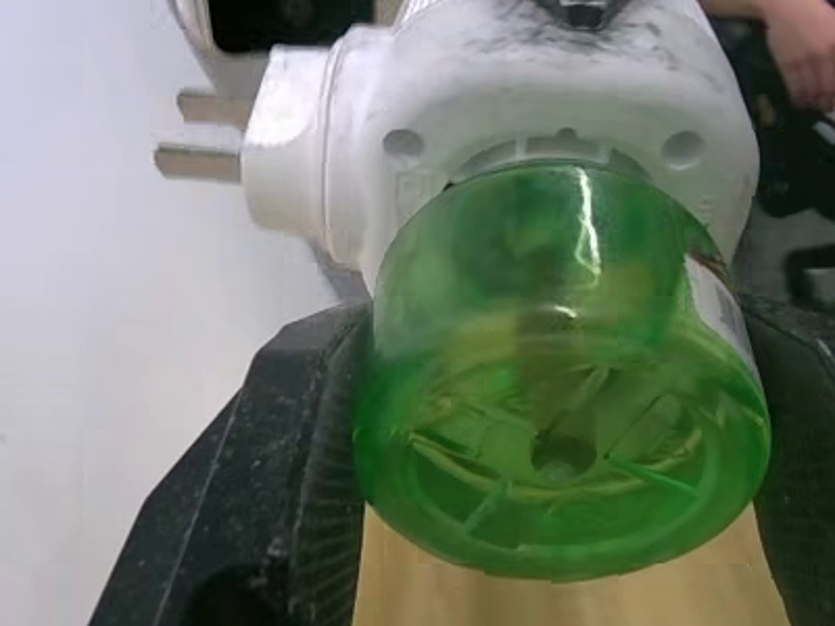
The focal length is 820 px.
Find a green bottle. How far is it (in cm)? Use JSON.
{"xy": [560, 414], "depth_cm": 8.2}
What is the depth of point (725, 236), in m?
0.109
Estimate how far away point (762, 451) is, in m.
0.080
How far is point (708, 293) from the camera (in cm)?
8.3
